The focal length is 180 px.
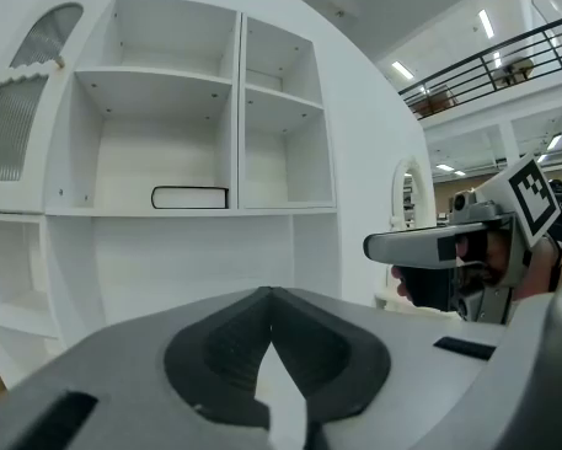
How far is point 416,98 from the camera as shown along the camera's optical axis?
3260 millimetres

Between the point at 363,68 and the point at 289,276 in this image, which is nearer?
the point at 289,276

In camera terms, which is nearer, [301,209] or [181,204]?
[181,204]

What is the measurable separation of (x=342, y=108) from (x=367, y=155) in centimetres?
31.2

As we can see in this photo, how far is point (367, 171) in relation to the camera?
39.53 inches

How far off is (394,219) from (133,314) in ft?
4.640

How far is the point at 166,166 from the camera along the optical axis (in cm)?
51.0

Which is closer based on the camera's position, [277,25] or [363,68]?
[277,25]

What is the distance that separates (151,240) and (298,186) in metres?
0.530

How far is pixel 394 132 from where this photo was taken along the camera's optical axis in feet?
4.139

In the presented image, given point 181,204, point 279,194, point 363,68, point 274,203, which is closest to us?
point 181,204

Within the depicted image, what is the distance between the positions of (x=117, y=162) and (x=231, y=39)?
0.527 metres

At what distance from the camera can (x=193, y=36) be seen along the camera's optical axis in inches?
15.88

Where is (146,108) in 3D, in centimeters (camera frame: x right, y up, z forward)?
(-39.6, 33.4, 40.1)

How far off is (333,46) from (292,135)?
3.196ft

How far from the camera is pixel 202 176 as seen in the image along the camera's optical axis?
1.868 feet

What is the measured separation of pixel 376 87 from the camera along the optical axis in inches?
46.30

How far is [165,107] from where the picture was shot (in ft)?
1.358

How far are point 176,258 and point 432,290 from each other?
625 mm

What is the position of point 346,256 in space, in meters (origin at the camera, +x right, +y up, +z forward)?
(0.318, -0.157, 0.895)

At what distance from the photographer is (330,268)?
58.8 cm

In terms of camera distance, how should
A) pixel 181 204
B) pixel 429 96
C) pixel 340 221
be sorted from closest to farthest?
pixel 181 204, pixel 340 221, pixel 429 96

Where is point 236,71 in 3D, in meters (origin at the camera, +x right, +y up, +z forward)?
(-0.109, 0.387, 0.367)
